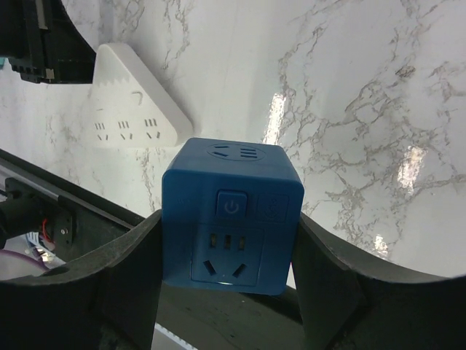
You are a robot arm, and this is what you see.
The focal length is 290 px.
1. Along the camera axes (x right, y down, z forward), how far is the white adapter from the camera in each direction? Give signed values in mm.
(-108, -70, 318)
